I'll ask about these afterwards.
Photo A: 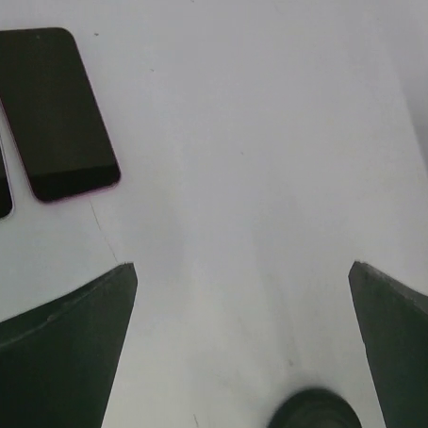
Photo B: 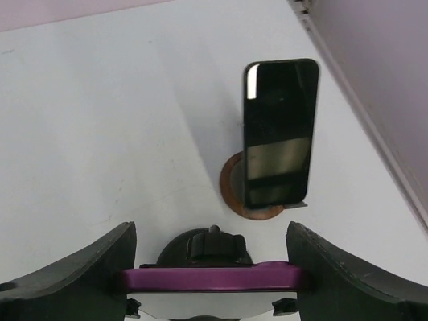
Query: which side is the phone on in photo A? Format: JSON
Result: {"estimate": "left"}
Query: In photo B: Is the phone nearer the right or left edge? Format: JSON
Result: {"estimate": "right"}
